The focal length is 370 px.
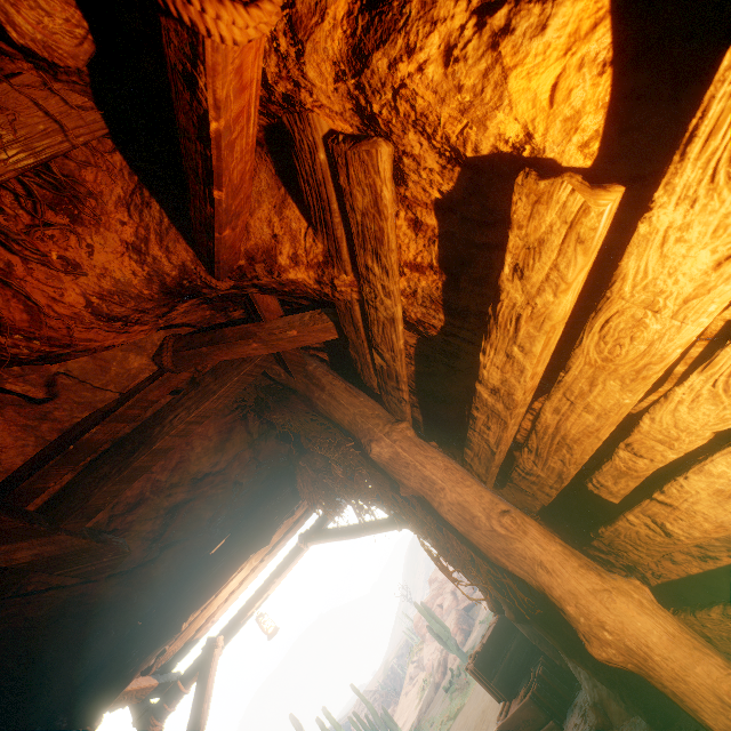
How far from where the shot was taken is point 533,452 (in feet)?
6.01

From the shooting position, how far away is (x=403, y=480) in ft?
8.49

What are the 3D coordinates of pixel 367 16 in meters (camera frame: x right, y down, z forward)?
(0.00, -0.89, 0.93)

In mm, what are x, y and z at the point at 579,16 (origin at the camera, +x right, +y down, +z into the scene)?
(458, -747, 782)

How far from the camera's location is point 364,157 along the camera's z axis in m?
1.25

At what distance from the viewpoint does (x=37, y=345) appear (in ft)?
6.59

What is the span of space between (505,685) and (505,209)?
20.8 ft

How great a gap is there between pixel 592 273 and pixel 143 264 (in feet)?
7.00

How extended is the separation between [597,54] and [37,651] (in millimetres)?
5203

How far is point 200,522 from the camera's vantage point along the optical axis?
4.02 metres

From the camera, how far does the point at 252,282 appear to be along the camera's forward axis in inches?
86.0

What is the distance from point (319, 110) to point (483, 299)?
0.95m

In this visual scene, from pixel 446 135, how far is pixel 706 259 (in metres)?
0.72

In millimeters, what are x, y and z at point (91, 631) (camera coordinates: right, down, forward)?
(-2655, 2577, 3547)

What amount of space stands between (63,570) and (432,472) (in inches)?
105

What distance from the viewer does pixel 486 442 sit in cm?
208

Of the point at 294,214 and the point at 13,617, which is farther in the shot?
the point at 13,617

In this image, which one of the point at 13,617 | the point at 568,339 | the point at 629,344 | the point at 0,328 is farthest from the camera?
the point at 13,617

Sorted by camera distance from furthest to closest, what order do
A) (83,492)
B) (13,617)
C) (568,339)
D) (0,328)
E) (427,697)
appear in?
(427,697), (13,617), (83,492), (0,328), (568,339)

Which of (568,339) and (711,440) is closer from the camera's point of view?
(568,339)

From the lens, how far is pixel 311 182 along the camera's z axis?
5.10 ft

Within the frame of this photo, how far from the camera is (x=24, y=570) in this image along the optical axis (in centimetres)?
240

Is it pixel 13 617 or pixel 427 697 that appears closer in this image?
pixel 13 617
